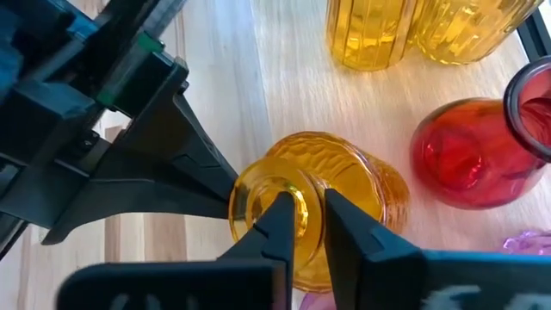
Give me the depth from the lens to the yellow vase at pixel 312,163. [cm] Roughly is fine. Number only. 12
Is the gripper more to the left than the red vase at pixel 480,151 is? Yes.
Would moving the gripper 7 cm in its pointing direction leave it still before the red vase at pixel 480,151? No.
